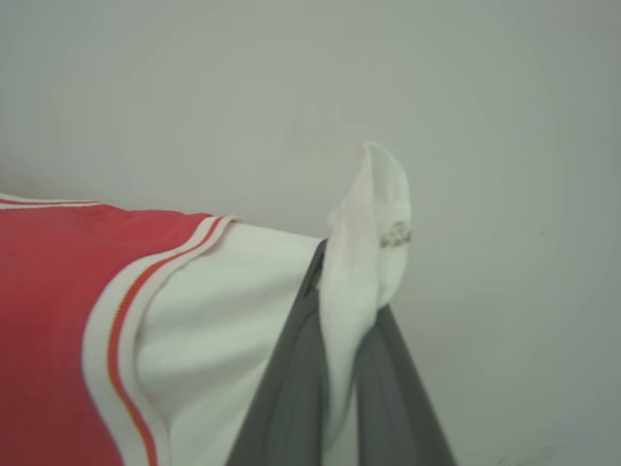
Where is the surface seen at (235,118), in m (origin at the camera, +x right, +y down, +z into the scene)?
(-0.067, -0.103, 0.290)

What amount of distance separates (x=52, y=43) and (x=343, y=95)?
0.828 ft

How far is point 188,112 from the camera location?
289mm

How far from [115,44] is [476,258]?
0.384 metres

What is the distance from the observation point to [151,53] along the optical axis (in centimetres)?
27.5

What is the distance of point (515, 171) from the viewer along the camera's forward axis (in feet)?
0.911

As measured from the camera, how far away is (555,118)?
0.259 meters

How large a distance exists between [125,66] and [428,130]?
0.270 m

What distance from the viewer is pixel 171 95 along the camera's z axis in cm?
28.5

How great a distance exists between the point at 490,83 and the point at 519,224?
0.137m

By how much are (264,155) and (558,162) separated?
10.79 inches

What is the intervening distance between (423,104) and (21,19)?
0.357m

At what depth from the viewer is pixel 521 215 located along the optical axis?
0.291m

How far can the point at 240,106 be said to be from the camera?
0.937 ft

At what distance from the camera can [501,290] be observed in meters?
0.314

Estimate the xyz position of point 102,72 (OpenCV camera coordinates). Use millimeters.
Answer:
(-179, -138, 281)

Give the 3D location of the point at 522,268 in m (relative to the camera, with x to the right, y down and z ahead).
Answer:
(0.217, 0.037, 0.303)

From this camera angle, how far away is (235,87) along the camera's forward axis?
0.280 meters
